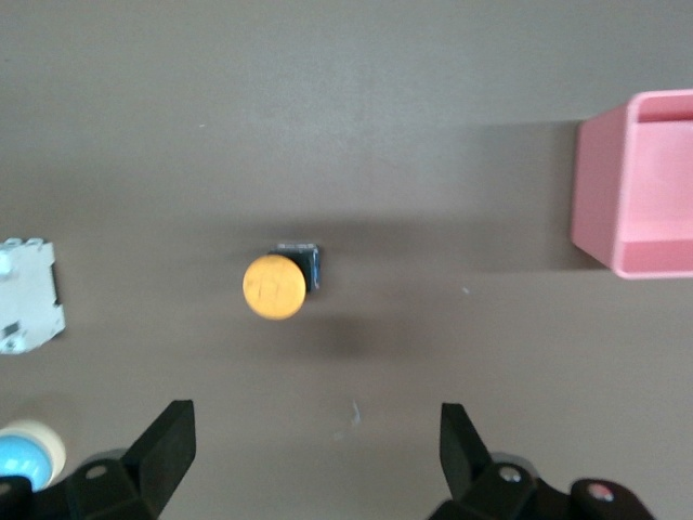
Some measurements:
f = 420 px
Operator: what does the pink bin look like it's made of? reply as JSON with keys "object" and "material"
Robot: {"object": "pink bin", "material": "plastic"}
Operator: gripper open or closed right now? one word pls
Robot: open
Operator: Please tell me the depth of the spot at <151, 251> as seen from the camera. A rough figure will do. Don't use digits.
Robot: Thirty-three centimetres.
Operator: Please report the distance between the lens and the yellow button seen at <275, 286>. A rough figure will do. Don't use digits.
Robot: Twenty-five centimetres.
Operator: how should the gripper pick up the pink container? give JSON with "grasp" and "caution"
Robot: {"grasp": "pinch one of the side walls at the rim", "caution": "don't squeeze hard, the wall could flex"}
